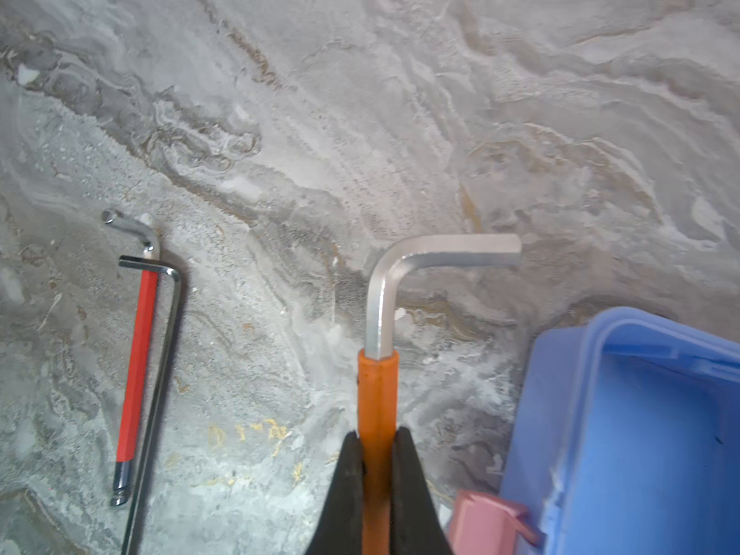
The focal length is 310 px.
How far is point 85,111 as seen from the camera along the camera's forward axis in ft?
0.883

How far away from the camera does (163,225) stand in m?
0.251

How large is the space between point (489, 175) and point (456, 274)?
0.083 meters

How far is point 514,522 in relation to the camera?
0.164m

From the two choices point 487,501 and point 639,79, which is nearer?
point 487,501

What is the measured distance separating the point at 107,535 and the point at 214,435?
0.305 feet

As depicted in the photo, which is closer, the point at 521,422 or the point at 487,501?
the point at 487,501

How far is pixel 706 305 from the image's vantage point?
0.768ft

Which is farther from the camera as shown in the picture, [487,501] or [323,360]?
[323,360]

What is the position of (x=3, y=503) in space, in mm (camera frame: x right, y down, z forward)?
(-261, 151, 220)

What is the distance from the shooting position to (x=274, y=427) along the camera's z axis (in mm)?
225

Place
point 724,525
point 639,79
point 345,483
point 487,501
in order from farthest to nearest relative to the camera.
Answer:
point 639,79, point 724,525, point 487,501, point 345,483

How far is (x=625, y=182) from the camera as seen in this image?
0.251 m

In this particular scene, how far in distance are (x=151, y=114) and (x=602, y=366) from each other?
41.0 cm

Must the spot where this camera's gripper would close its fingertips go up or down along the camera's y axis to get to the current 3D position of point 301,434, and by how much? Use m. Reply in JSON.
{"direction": "down", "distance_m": 0.057}

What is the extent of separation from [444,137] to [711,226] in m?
0.219

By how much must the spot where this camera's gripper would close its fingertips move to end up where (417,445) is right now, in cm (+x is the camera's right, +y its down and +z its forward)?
(3.5, 6.3, 12.7)

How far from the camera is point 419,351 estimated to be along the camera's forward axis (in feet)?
0.761

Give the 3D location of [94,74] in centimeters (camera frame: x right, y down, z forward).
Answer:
(-24.9, -17.2, 27.5)

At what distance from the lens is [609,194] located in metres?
0.249

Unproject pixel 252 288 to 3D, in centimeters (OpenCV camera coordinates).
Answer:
(-9.2, 0.8, 24.1)

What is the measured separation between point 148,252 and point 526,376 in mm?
300

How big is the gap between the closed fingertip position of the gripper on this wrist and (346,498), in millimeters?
27

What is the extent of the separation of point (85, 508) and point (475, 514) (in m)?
0.264

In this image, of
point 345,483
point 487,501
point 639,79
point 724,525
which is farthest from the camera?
point 639,79

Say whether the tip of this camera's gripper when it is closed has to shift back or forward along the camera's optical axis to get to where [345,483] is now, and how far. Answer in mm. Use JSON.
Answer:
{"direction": "back", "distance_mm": 23}

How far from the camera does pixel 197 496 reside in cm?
21.9
